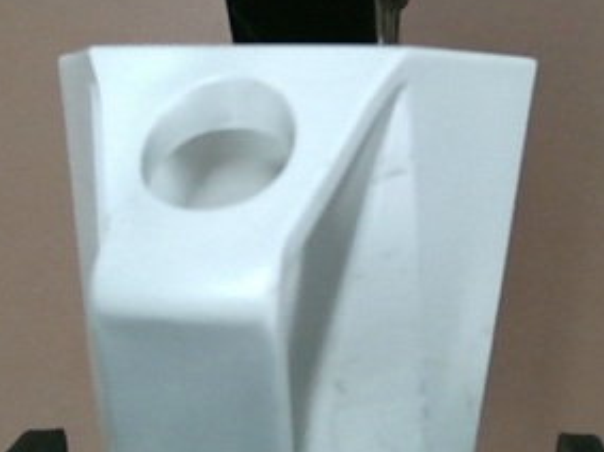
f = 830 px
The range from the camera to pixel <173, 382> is 11 cm.
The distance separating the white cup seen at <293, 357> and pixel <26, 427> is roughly 44 cm.
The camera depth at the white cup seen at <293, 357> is 12 cm.
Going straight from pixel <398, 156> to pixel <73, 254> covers 43 cm.
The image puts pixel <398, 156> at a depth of 13 cm.
